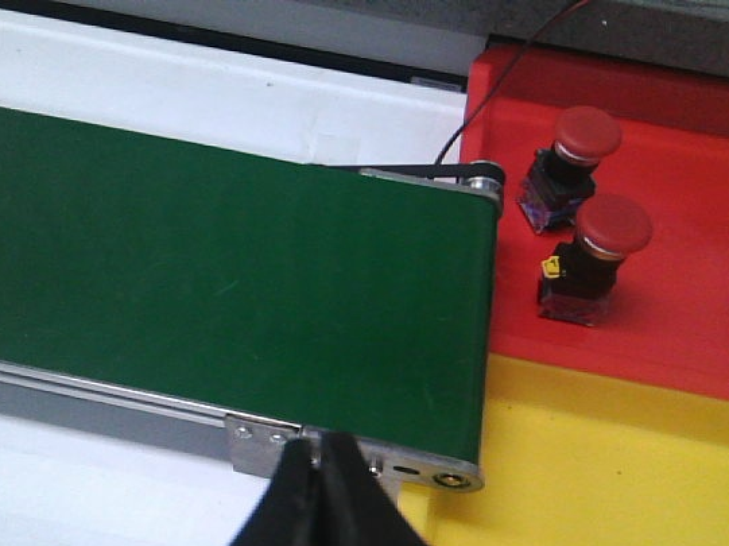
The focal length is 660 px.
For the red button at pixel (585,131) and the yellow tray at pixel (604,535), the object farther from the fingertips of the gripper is the red button.
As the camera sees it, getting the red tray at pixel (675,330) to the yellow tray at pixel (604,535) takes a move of 71 millimeters to the left, 100 millimeters down and 65 millimeters back.
